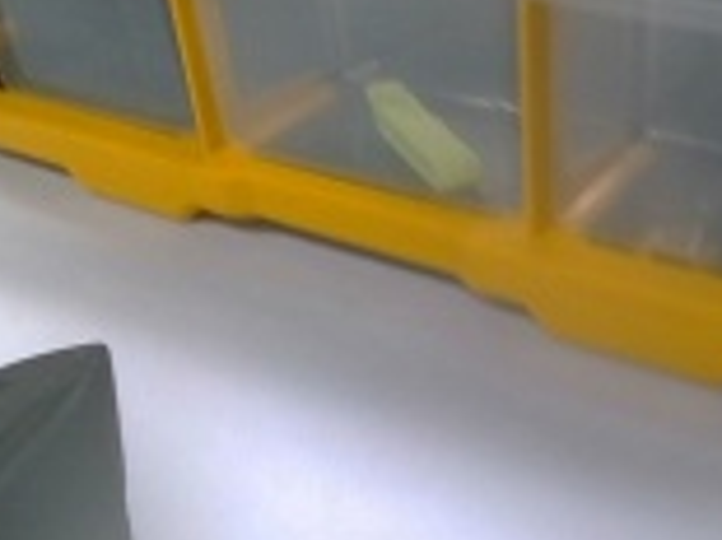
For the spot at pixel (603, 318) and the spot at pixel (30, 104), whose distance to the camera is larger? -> The spot at pixel (30, 104)
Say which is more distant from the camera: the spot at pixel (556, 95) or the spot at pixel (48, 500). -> The spot at pixel (556, 95)
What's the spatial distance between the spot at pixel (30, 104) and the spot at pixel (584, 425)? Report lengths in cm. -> About 25.0 centimetres
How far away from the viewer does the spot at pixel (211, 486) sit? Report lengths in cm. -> About 24.2 centimetres
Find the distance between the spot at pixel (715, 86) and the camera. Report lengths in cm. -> About 22.5 centimetres
